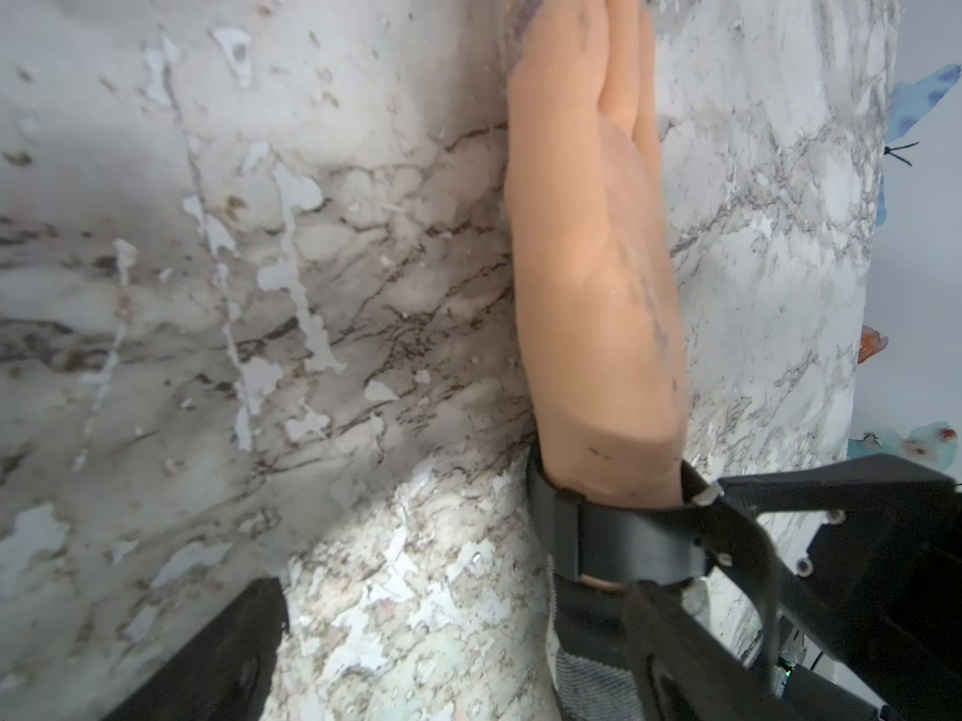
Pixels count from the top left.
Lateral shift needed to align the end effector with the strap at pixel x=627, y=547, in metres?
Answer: Looks like 0.05 m right.
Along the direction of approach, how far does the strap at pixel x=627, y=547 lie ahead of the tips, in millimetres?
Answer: About 18 mm.
